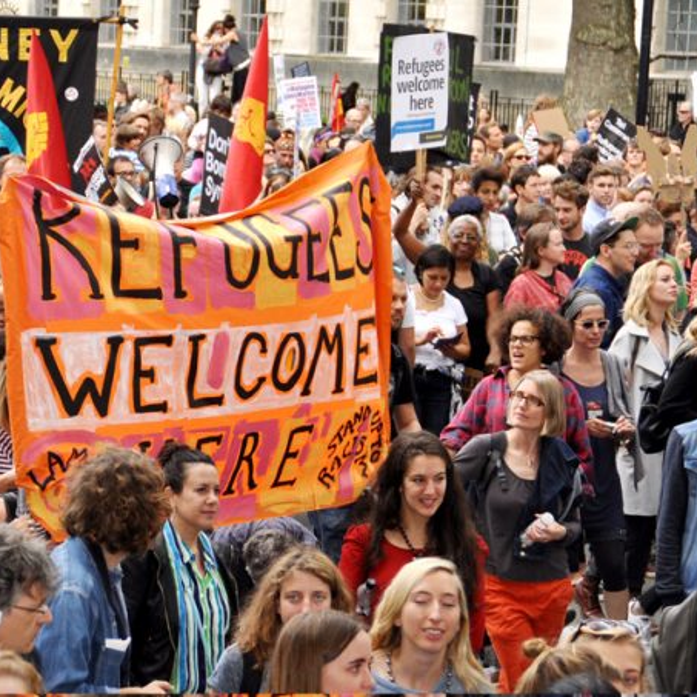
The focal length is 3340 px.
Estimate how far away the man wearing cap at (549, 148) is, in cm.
2936.7
